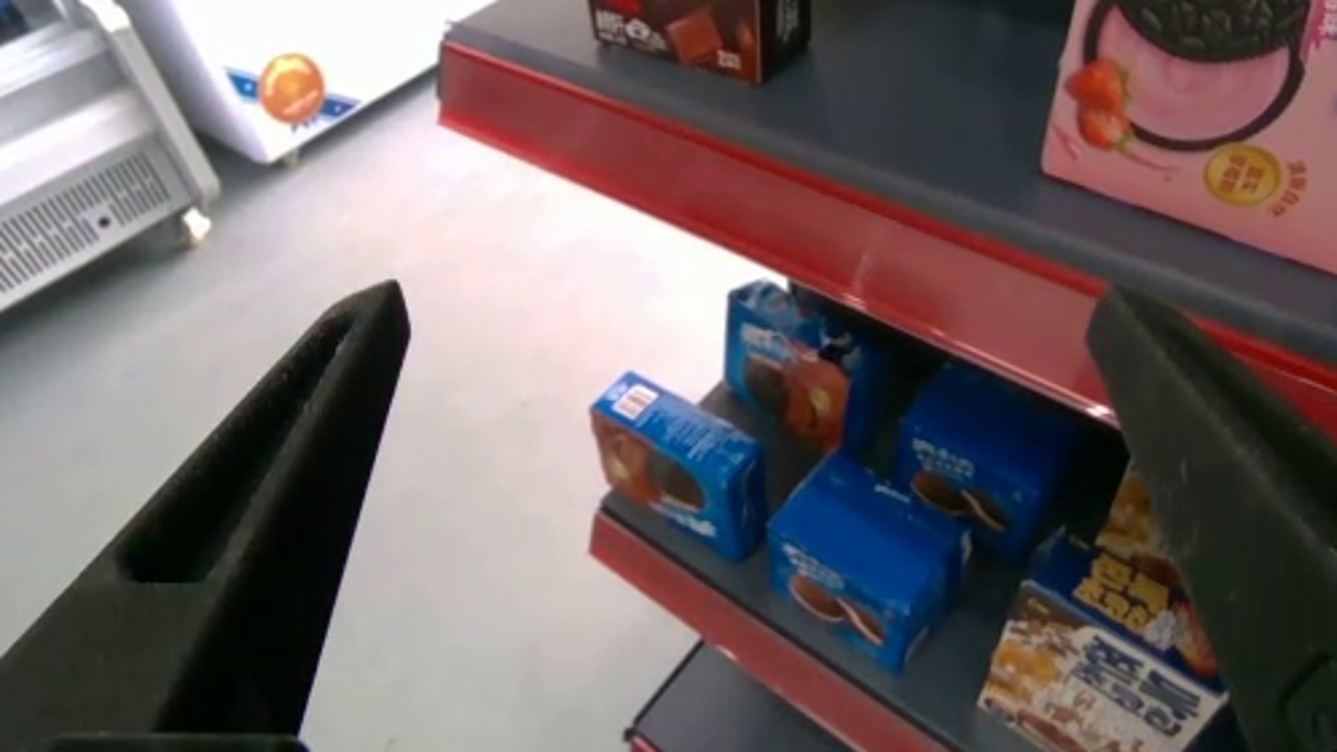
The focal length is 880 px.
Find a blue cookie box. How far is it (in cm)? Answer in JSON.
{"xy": [986, 433], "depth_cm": 62.3}
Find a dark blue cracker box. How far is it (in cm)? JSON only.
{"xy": [683, 463], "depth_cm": 62.7}
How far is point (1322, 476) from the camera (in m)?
0.088
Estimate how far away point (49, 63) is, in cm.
156.5
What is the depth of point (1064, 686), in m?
0.504
